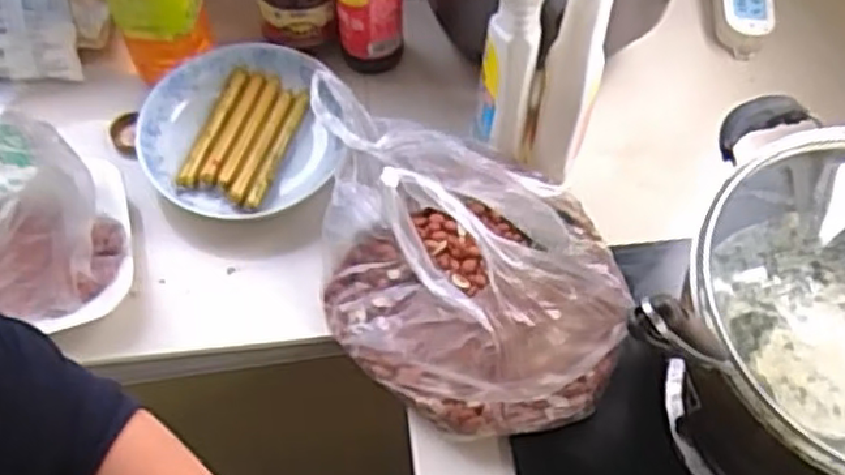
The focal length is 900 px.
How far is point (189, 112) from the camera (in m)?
0.81
